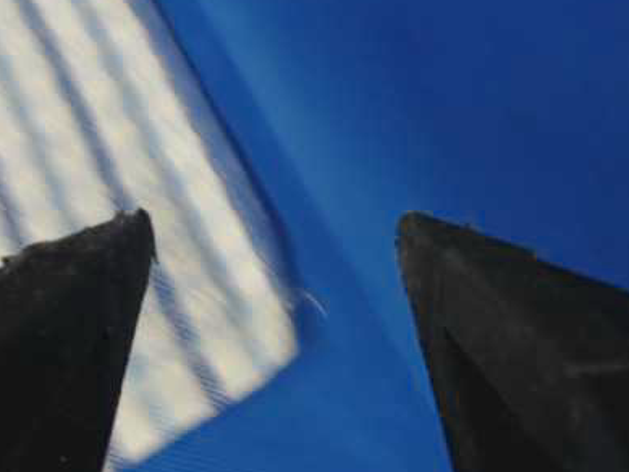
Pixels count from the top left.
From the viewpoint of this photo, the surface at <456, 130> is 274 mm away.
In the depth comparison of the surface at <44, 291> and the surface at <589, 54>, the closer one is the surface at <44, 291>.
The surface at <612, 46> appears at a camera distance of 283 mm.
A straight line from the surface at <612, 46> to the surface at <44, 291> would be 213 mm long.
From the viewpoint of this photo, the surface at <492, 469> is 125 mm away.
